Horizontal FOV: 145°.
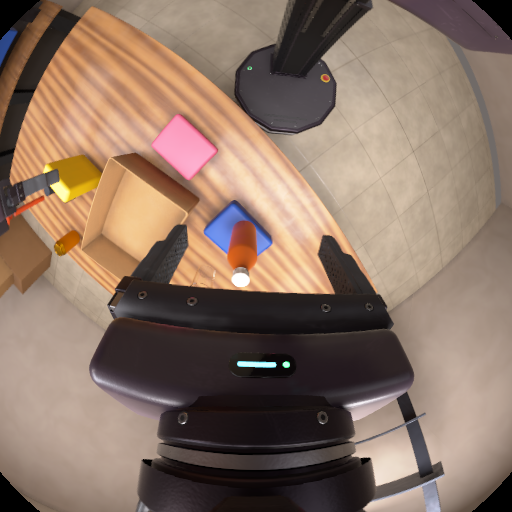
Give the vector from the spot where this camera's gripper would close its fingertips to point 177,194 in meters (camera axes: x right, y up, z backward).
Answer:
(-0.198, 0.143, -0.307)

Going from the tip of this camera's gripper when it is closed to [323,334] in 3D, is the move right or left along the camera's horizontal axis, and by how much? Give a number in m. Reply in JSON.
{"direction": "right", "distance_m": 0.024}

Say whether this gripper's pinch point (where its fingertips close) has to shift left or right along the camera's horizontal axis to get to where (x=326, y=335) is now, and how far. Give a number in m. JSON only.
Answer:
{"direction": "right", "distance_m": 0.025}

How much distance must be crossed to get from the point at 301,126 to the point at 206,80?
60.0cm

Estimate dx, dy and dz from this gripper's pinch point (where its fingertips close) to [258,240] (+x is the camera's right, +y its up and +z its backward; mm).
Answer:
(8, 31, -408)

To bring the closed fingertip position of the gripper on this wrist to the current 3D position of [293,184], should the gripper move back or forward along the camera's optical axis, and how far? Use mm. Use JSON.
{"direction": "forward", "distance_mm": 378}

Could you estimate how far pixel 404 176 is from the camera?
1172 mm

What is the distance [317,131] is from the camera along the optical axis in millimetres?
1054

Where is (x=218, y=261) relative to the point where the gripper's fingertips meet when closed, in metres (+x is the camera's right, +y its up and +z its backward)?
(-0.125, -0.032, -0.507)

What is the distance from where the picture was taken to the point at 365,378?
0.046m

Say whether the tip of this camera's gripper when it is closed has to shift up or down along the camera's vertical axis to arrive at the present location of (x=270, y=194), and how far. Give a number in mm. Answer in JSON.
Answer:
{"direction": "up", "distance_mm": 162}

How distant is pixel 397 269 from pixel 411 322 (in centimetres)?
65.6

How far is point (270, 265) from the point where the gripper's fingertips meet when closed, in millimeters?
524

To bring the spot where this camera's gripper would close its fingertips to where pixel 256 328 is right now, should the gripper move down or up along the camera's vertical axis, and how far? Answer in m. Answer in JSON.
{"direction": "down", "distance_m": 0.037}

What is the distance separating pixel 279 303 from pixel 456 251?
9.105 feet

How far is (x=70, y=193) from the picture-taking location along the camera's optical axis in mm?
353

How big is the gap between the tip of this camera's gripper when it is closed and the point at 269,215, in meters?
0.442

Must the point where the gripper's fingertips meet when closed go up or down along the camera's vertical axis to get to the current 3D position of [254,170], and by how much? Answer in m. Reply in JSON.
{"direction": "up", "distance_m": 0.221}

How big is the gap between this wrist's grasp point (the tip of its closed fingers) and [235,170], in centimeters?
42.2

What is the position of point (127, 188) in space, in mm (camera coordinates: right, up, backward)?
(-402, 211, -519)
